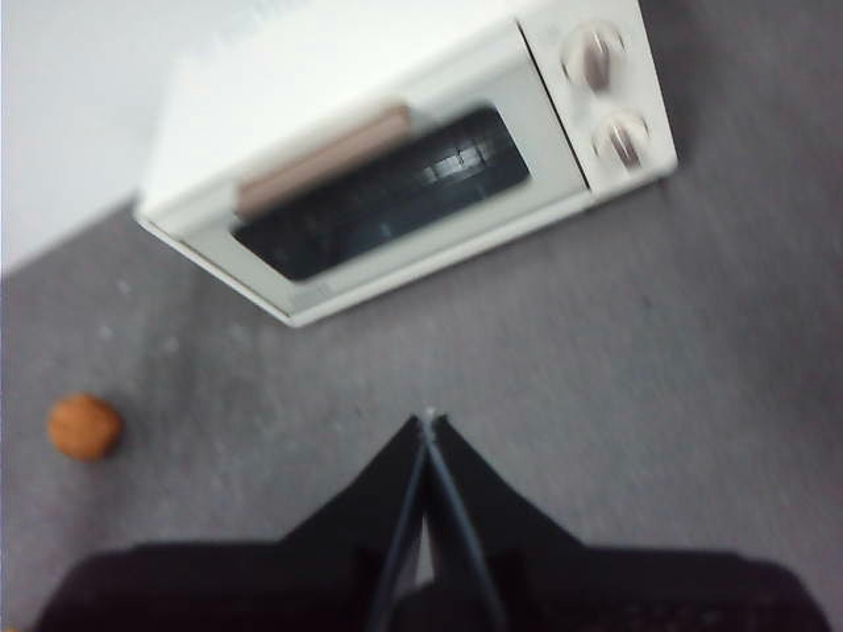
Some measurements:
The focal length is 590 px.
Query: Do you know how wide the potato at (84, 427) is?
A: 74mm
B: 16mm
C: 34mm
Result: A
